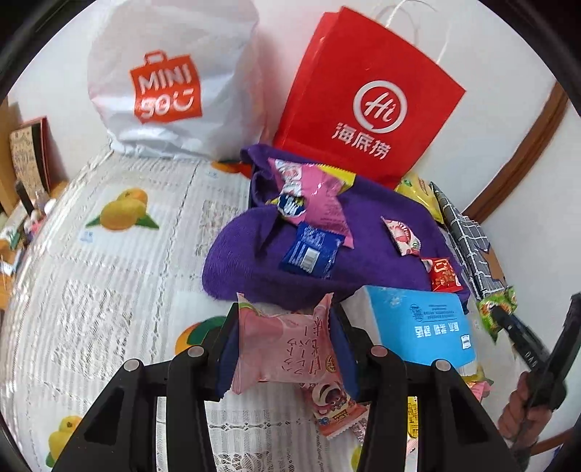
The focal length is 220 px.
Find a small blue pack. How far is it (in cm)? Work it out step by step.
Pixel: (311, 256)
Endpoints: (293, 244), (334, 261)
Size in pixels = sqrt((334 - 293)**2 + (261 - 244)**2) = 44 px
Actual size ~ 4.4 cm
Depth = focal length * actual size / size in pixels = 220 * 4.4 / 44 = 22.0 cm
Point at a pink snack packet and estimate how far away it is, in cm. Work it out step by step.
Pixel: (301, 180)
Endpoints: (303, 221), (324, 171)
Size in pixels = sqrt((324 - 303)**2 + (221 - 171)**2) = 54 px
Actual size ~ 5.6 cm
Depth = focal length * actual size / size in pixels = 220 * 5.6 / 54 = 22.8 cm
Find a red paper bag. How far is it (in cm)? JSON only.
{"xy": [368, 104], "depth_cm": 24.5}
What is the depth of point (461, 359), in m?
0.148
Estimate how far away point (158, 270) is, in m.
0.170
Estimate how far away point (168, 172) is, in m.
0.243
